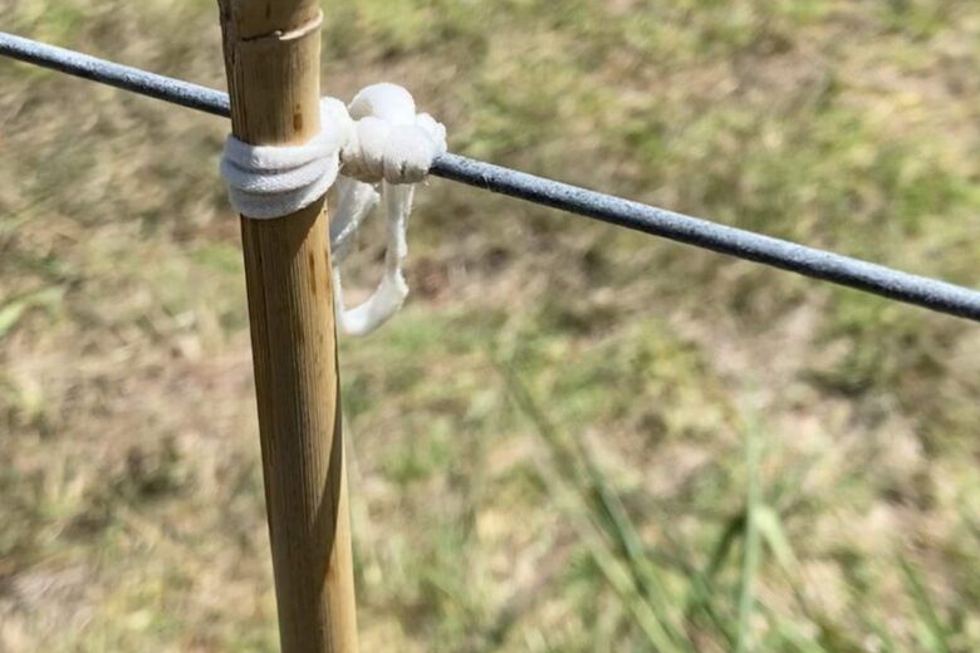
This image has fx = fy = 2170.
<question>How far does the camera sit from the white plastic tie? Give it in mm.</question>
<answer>432 millimetres</answer>
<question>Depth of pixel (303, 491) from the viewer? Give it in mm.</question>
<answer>439 millimetres</answer>
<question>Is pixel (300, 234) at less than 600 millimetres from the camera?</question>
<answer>Yes</answer>
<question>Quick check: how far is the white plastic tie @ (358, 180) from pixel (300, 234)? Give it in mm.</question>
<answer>27 millimetres</answer>
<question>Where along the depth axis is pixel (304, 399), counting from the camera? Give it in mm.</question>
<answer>427 millimetres</answer>
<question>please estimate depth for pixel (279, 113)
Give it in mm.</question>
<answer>397 millimetres</answer>
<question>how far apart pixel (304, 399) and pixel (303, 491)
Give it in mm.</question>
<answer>22 millimetres</answer>
